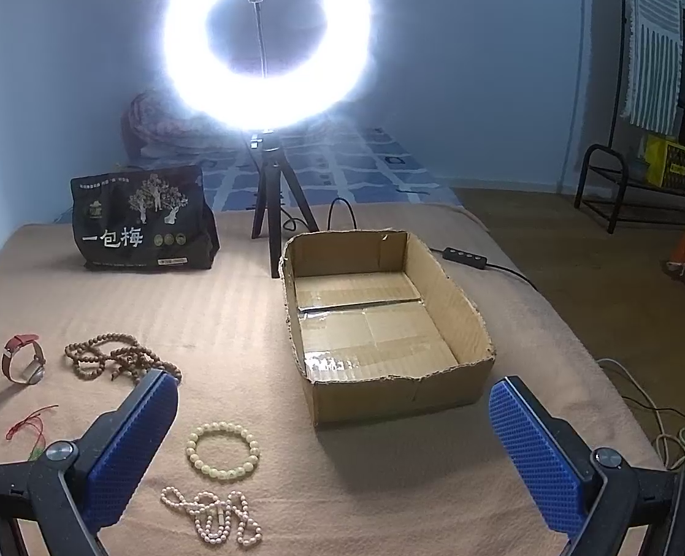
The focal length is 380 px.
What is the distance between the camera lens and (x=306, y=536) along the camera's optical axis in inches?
8.99

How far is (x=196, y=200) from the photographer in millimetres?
503

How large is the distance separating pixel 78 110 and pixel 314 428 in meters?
1.064

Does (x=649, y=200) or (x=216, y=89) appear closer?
(x=216, y=89)

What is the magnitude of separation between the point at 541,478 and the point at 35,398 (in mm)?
450

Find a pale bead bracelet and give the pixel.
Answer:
(223, 450)

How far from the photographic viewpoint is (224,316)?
44.6 centimetres

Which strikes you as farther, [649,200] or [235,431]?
[649,200]

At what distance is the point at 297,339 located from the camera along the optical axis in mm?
358

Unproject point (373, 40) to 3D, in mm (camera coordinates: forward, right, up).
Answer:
(1490, 150, 1090)

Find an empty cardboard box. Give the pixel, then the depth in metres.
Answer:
[474,328], 0.350 metres

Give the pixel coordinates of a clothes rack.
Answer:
[677, 83]

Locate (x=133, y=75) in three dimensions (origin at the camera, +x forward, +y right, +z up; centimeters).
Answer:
(111.3, -78.3, 75.9)

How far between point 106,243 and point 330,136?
44.06 inches

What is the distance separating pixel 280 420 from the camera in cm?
32.0

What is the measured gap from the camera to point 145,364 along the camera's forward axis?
0.353m

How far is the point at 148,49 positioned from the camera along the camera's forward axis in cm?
118.7

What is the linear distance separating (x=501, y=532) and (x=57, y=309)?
23.08 inches

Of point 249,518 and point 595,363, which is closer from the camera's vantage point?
point 249,518

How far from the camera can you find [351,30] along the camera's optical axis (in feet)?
1.300

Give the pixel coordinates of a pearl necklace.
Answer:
(217,509)
